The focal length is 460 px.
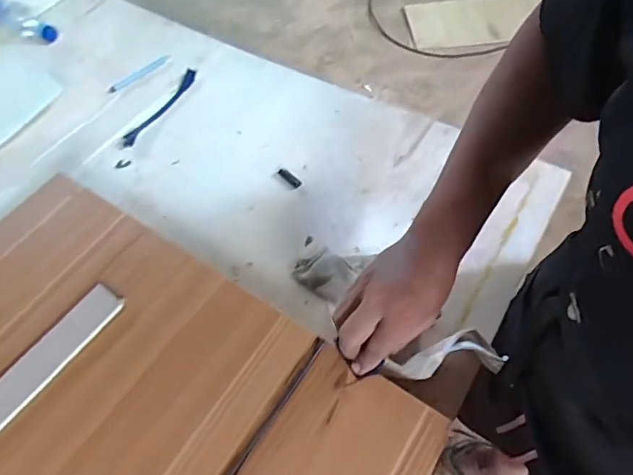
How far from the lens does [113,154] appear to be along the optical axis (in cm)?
83.8

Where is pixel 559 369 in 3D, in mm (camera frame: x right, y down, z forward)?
(204, 110, 388)

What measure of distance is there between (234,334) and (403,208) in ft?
1.052

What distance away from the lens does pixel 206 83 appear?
903 millimetres

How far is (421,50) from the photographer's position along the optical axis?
2524mm

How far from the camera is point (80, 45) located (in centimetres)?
100.9

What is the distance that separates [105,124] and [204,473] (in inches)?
26.73

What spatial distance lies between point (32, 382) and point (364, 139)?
582mm

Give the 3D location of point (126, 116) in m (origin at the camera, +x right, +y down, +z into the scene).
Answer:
(-0.374, -0.237, 0.905)

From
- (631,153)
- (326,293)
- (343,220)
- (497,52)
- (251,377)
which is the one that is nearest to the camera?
(631,153)

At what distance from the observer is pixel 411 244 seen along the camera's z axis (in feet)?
1.513

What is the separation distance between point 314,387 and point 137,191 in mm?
496

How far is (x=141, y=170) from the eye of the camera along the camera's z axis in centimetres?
81.9

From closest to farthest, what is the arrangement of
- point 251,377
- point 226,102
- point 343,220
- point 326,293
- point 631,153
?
point 631,153 < point 251,377 < point 326,293 < point 343,220 < point 226,102

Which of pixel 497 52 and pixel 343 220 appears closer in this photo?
pixel 343 220

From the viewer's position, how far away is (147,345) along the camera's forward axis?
20.95 inches

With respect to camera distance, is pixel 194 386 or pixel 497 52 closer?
pixel 194 386

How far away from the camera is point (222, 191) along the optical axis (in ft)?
2.511

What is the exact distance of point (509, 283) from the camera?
613mm

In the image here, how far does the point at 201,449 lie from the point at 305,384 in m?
0.119

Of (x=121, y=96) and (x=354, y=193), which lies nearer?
(x=354, y=193)

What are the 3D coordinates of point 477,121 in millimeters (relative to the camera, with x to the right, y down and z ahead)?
(156, -113, 442)

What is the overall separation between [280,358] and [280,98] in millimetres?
540
